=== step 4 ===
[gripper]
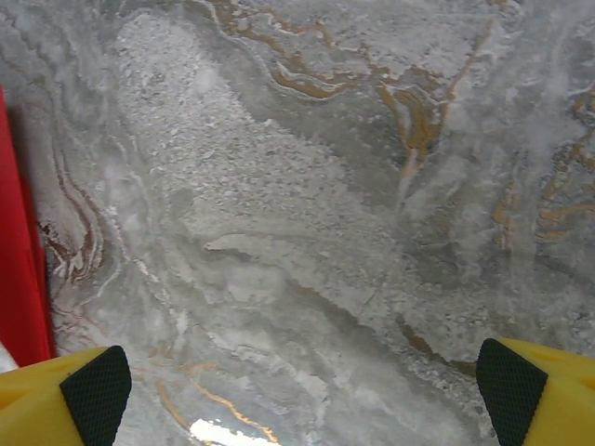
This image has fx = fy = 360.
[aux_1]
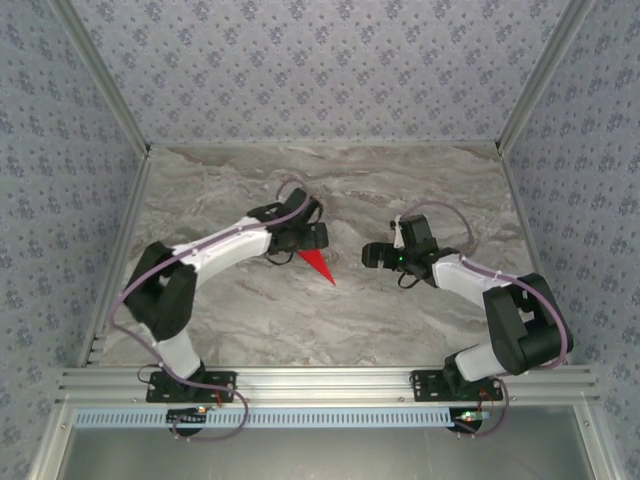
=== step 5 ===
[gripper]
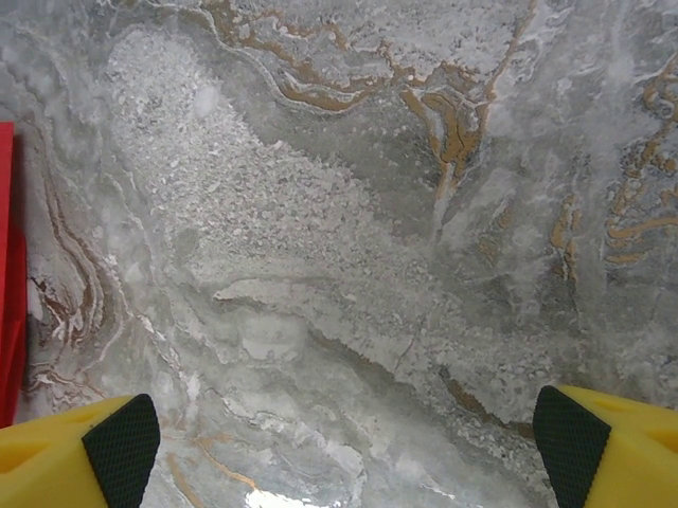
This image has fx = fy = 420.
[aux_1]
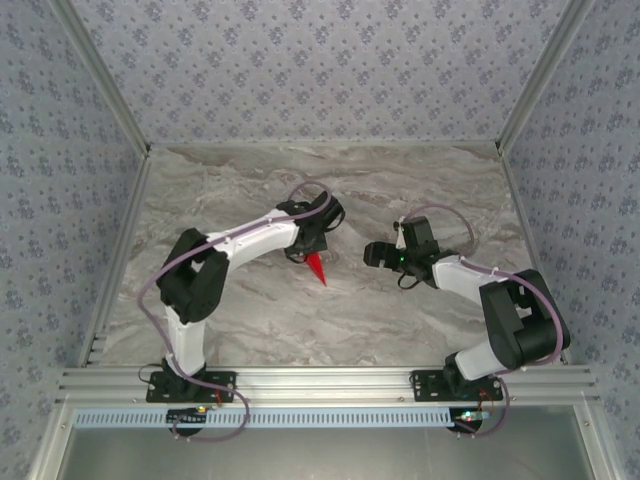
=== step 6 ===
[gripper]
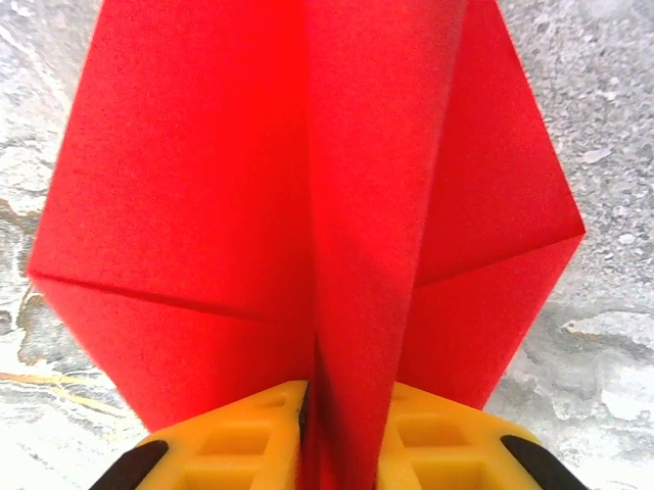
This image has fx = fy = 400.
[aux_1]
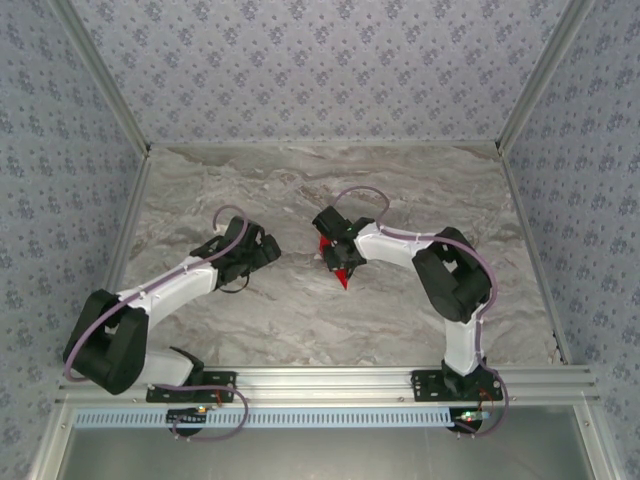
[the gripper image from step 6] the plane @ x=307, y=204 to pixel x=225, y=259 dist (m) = 0.023
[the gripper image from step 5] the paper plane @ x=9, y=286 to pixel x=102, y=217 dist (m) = 0.061
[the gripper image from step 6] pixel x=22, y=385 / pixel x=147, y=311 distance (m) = 0.042
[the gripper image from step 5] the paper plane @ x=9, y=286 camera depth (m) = 0.188
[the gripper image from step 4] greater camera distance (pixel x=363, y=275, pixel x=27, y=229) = pixel x=27, y=229
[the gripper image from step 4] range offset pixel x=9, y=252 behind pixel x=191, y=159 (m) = 0.024
